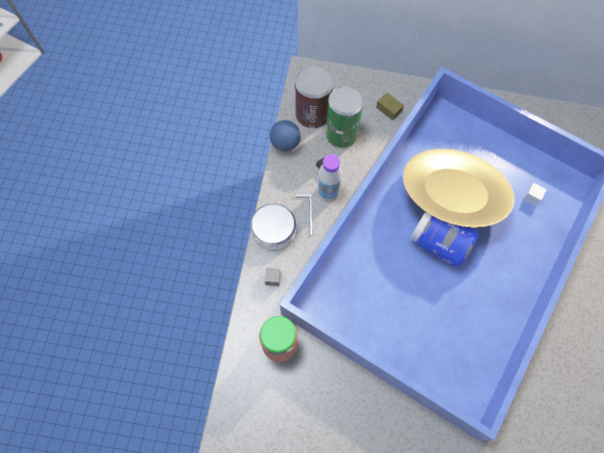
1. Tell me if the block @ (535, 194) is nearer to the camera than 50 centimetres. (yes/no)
no
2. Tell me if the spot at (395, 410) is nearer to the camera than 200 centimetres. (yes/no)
yes
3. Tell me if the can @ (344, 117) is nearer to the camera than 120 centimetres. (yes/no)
yes
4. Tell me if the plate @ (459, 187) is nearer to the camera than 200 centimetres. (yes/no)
yes
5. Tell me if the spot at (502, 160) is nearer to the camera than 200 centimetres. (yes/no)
yes
